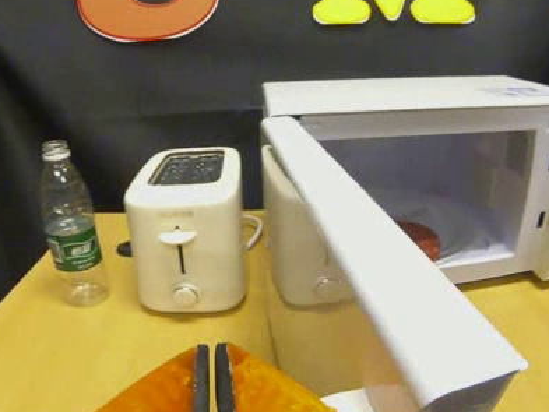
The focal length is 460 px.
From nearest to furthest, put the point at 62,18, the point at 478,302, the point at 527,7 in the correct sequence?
the point at 478,302 → the point at 62,18 → the point at 527,7

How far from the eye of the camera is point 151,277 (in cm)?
45.3

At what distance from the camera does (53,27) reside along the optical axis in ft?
2.148

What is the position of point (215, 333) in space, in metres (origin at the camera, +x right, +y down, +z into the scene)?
(-0.058, 0.154, 0.452)

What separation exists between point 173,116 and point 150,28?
0.186 meters

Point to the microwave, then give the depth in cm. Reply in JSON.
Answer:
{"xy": [453, 168], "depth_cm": 60.0}

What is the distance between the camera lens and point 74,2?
2.137 feet

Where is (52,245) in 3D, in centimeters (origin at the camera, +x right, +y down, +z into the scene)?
(-23.5, 5.4, 43.5)

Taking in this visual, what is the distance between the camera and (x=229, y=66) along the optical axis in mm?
758

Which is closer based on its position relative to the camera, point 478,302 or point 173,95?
point 478,302

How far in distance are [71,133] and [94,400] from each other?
0.563 metres

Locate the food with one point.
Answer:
(419, 236)

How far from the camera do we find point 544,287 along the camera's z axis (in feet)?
1.570

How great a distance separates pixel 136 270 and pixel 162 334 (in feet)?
0.274

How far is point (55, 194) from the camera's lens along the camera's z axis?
42.0cm

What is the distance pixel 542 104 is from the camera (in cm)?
40.3

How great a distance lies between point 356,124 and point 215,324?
27.6 cm

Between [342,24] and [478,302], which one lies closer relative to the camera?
[478,302]

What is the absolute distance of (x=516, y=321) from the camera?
427 millimetres
